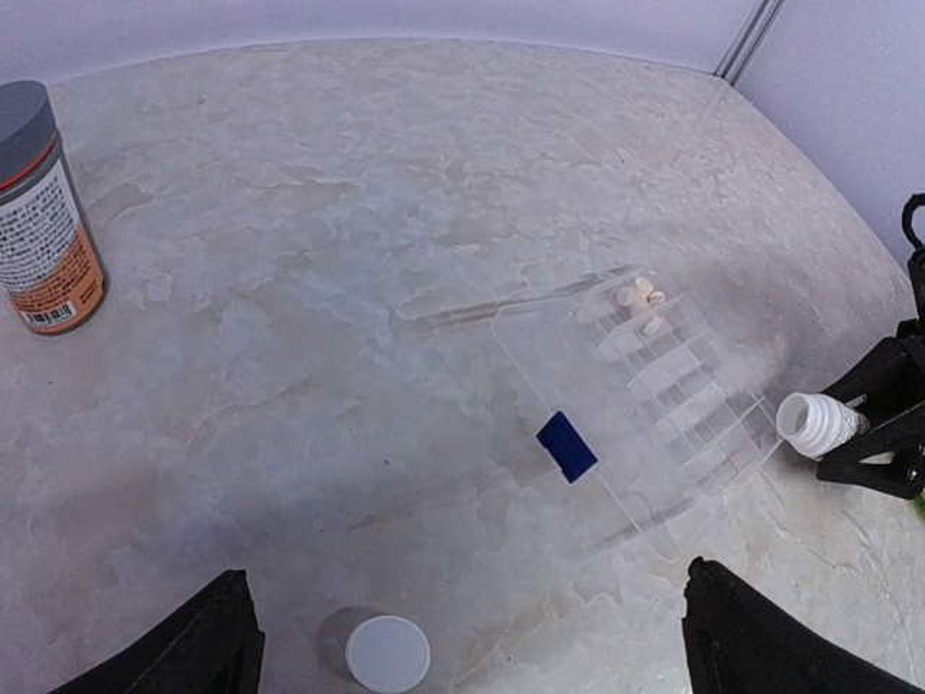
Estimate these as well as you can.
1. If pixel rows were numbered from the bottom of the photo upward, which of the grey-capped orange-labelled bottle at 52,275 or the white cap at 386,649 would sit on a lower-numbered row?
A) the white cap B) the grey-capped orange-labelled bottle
A)
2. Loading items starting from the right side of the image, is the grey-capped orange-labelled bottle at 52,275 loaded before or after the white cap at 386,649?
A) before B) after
B)
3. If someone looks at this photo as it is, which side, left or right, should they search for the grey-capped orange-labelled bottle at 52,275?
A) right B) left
B)
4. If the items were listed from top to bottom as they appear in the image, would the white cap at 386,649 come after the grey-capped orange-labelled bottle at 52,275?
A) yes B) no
A)
